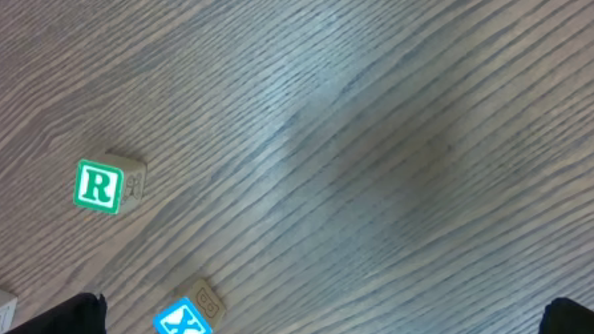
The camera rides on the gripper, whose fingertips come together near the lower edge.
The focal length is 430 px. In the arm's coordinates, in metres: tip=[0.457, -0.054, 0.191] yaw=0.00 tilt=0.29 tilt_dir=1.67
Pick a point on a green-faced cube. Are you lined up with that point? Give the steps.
Green-faced cube: at (113, 174)
Going straight down, the gripper lands at: (345, 172)
Gap right in the picture ≈ -0.144 m
Gap up in the picture ≈ 0.000 m
Picture right, in the arm's axes = (cos(yaw), sin(yaw)) = (cos(0.00), sin(0.00)) = (1.000, 0.000)
Picture up, in the arm's axes = (-sin(yaw), cos(yaw)) = (0.000, 1.000)
Move = gap right × picture right + gap up × picture up = -0.144 × (1.000, 0.000) + 0.000 × (0.000, 1.000) = (-0.144, 0.000) m
Target = tip + move = (0.457, -0.054) + (-0.144, 0.000) = (0.313, -0.054) m
Length of the move = √((-0.144)² + 0.000²) = 0.144 m
Lined up (within 0.02 m)? 0.144 ≥ 0.02, so no
